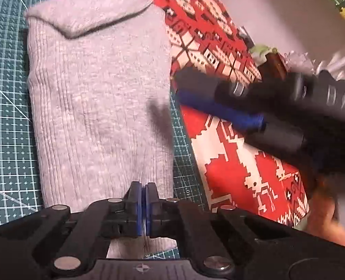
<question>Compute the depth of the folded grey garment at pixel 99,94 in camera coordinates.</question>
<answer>8.1 inches.</answer>
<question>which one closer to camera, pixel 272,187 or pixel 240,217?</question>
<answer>Pixel 240,217.</answer>
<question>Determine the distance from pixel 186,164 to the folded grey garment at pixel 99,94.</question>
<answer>5.6 inches.</answer>
